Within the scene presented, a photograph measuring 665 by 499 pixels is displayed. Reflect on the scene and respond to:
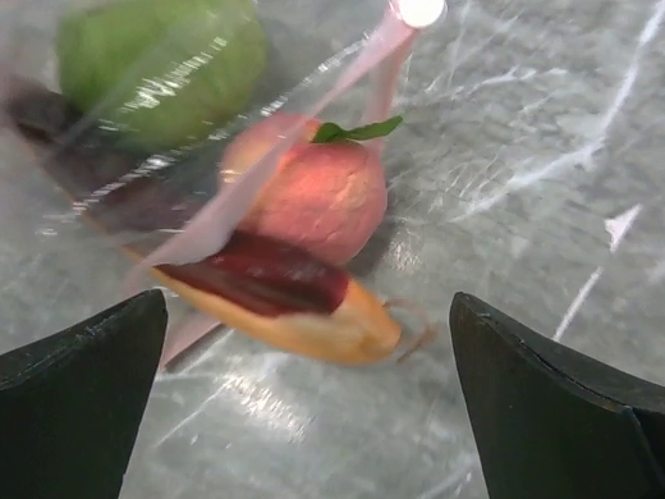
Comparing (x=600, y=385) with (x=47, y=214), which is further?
(x=47, y=214)

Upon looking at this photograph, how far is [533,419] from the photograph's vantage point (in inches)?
3.61

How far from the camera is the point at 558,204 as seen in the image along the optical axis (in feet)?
0.832

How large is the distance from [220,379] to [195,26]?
0.576 ft

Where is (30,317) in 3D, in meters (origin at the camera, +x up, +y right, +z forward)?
(-0.041, -0.181, 0.295)

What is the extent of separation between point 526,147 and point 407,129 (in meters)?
0.062

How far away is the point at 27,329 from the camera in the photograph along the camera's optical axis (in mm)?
294

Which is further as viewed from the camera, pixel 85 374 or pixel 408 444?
pixel 408 444

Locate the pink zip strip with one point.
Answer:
(390,46)

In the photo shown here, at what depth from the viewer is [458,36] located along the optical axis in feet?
0.895

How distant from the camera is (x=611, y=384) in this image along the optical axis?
0.082 meters

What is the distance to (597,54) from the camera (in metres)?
0.259

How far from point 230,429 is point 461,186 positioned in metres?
0.176

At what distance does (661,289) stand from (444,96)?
14.3 cm

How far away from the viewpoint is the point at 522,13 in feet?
0.880

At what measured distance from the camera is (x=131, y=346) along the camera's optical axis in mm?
124

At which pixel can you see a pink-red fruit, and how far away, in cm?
(313, 195), 18.9 cm

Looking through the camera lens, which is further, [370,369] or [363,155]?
[370,369]

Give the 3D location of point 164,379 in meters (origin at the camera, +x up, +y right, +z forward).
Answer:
(-0.072, -0.093, 0.276)
